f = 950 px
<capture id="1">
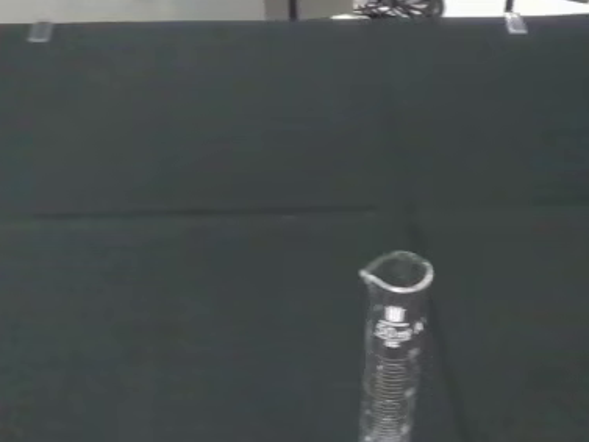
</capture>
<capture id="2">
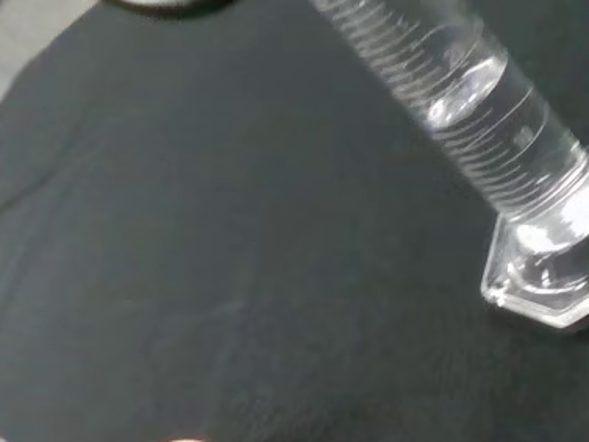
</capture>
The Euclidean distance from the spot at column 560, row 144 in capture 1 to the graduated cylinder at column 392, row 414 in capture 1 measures 458 millimetres.
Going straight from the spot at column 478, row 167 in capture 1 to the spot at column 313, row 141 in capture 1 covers 148 millimetres.
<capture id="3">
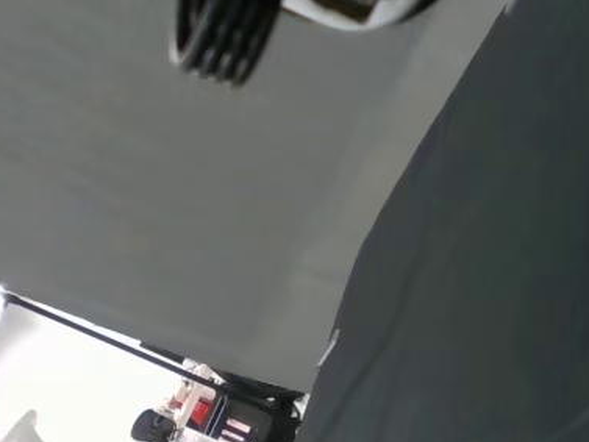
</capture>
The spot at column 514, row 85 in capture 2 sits 225 millimetres from the camera.
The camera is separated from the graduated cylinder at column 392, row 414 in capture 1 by 463 millimetres.
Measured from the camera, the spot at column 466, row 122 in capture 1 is 875 millimetres away.
